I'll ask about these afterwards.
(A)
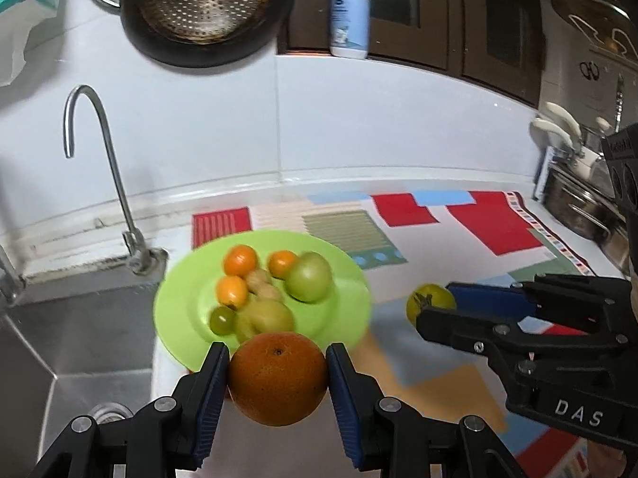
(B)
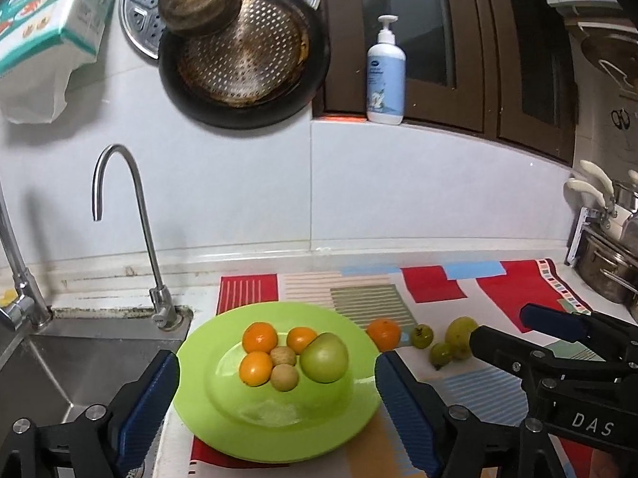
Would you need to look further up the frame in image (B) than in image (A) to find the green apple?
No

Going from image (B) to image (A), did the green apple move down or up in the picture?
Up

